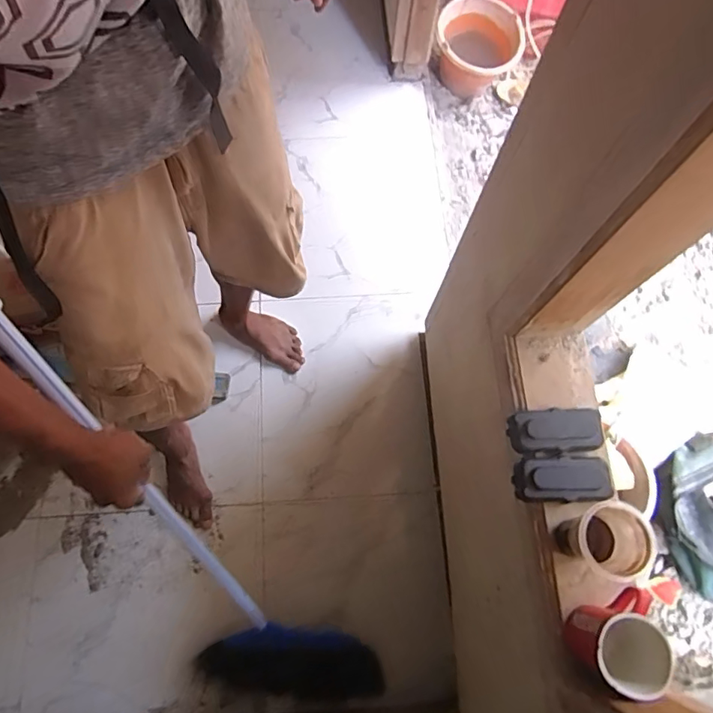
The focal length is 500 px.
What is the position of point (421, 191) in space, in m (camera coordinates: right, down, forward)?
(0.177, -0.453, 1.380)

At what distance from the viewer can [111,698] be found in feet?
3.218

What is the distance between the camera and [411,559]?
3.522ft

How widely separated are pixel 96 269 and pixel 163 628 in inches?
32.67

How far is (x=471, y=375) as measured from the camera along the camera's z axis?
2.606ft

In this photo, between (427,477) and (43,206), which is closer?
(43,206)

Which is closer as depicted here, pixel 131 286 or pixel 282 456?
pixel 131 286

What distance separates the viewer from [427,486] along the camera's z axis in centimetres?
112.6

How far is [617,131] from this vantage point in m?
0.387

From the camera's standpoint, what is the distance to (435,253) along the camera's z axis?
4.346 feet

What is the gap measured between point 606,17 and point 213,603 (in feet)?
3.735

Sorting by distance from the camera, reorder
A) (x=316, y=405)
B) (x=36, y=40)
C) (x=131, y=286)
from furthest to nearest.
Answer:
(x=316, y=405)
(x=131, y=286)
(x=36, y=40)

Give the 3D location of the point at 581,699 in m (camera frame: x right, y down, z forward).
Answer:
(0.217, 0.332, 0.492)

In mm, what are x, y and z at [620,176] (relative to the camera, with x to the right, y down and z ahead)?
(200, -137, 387)

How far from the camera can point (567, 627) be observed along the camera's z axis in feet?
1.744

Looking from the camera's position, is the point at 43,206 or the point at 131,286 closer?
the point at 43,206

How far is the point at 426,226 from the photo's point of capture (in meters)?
1.351

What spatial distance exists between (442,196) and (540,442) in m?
0.954

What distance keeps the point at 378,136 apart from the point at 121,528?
3.974 feet

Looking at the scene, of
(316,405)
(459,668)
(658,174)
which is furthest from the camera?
(316,405)

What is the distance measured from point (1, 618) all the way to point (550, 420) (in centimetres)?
115.2

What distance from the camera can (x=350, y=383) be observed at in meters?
1.216

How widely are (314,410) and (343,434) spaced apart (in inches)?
3.52
